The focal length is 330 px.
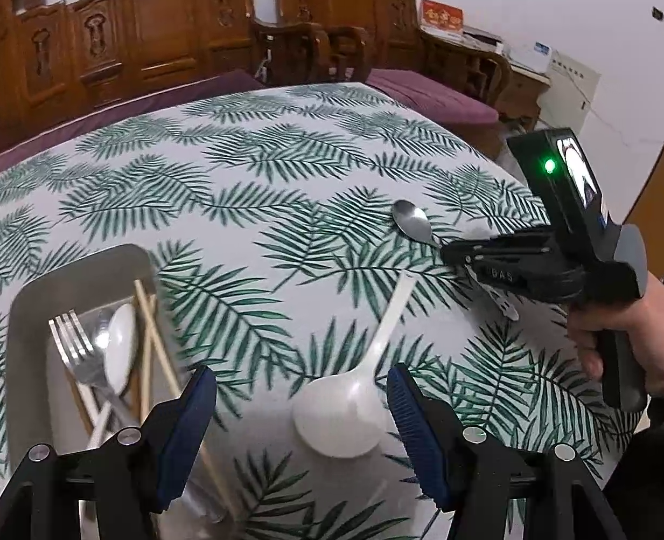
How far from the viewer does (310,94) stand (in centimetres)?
60.6

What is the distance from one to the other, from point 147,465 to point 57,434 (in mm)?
178

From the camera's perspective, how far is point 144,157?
387mm

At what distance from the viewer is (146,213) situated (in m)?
0.30

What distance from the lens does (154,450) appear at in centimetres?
6.6

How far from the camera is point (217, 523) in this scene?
0.14 meters

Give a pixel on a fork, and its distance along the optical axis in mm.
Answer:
[79, 351], 176 mm

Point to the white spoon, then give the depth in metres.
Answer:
(347, 405), 0.197 metres

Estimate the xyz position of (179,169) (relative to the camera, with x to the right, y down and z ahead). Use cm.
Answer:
(-19.1, -13.0, 37.4)

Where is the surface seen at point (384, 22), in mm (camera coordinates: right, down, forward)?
(270, -1142, 1204)

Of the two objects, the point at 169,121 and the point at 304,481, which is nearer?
the point at 304,481

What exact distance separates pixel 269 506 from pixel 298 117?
0.53m

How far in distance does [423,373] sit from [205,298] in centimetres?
17.5

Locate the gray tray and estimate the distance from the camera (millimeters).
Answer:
[29,308], 170 millimeters

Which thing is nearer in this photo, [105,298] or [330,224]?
[105,298]

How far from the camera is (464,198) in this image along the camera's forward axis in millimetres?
391

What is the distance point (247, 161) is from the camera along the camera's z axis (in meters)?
0.39

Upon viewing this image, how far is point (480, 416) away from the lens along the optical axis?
0.664 feet

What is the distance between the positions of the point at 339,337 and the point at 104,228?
27.0 centimetres

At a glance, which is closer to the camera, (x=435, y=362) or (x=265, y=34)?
(x=435, y=362)
